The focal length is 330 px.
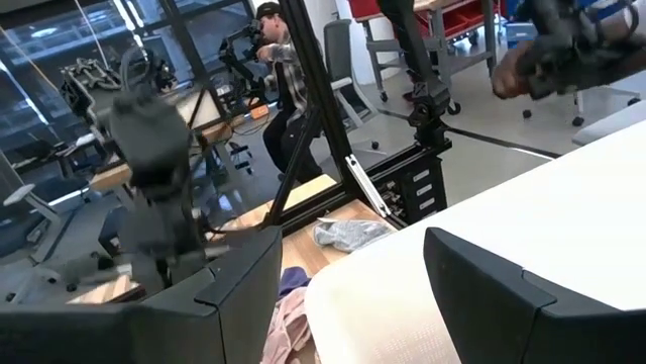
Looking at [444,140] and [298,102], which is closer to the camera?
[444,140]

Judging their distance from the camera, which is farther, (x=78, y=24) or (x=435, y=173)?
(x=78, y=24)

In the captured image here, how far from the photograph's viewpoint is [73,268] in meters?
2.601

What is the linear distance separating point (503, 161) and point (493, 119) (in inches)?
26.43

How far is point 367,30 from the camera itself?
3.578m

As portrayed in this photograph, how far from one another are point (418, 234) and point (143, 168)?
0.237m

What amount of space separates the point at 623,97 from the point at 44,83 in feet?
16.432

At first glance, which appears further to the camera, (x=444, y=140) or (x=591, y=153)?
(x=444, y=140)

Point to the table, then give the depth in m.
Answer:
[485, 265], 0.076 m

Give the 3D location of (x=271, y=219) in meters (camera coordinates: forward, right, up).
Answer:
(0.683, -0.115, -0.072)

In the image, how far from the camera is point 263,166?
10.795 ft

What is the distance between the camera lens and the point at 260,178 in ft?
9.950

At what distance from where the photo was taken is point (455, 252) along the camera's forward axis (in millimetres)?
85

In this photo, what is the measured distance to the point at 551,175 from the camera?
221 mm

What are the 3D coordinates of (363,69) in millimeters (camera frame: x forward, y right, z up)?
(3864, 445, 1370)

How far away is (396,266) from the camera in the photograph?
0.718 ft

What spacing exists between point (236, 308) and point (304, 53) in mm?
593

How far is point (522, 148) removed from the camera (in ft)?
7.116
